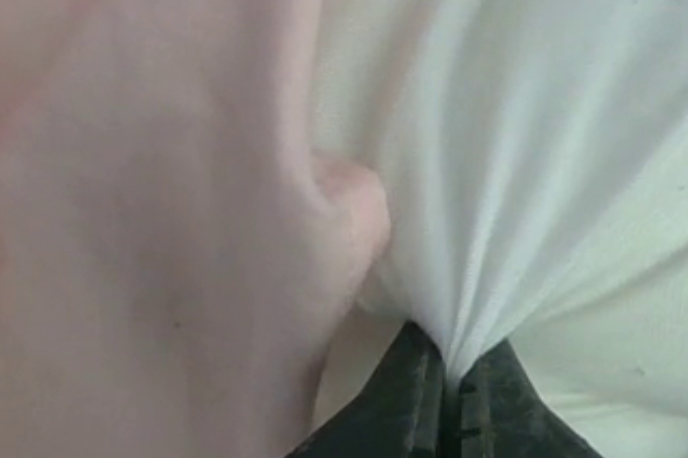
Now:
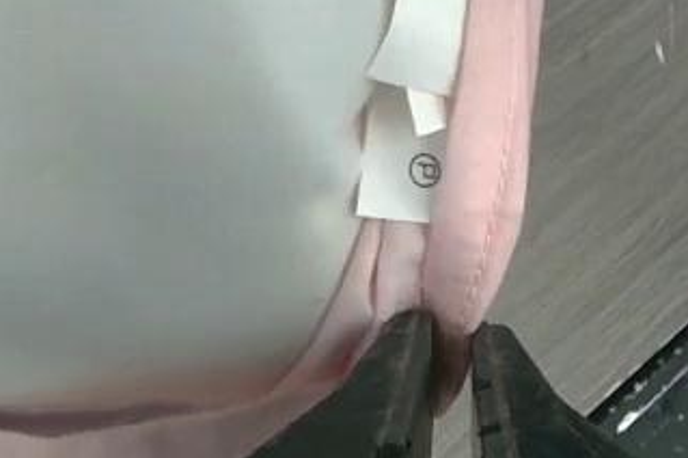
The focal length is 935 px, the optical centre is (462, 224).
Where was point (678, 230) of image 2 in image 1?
out of view
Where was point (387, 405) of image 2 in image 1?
on the gripper
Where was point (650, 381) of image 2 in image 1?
out of view
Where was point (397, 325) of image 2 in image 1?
on the gripper
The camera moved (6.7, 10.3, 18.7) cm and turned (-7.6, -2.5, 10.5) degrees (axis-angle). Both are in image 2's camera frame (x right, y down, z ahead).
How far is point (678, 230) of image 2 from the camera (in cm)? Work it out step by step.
Same point in image 1: out of view, so can't triangulate
Depth by eye ≈ 38.0 cm
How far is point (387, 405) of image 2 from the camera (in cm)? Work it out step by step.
Same point in image 1: it moves with the camera, so can't triangulate
Depth by eye ≈ 10.2 cm
